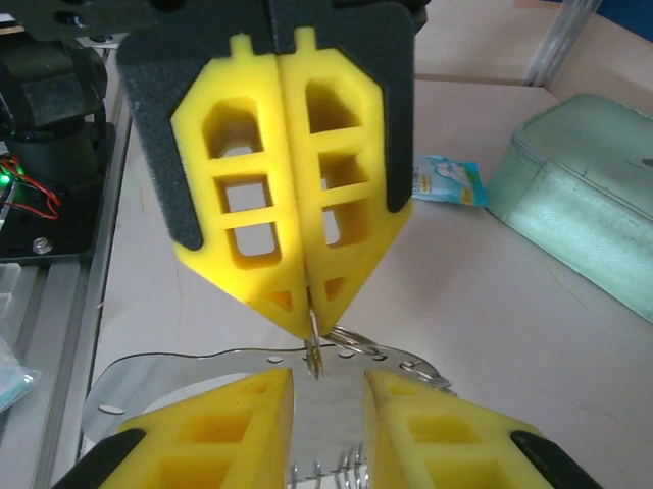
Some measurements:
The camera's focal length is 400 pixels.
Along the gripper's pointing direction, the blue-white packet at (443, 178) lies ahead of the fingertips by 37.1 cm.
Measured against the claw, the blue-white packet at (443, 178) lies right.
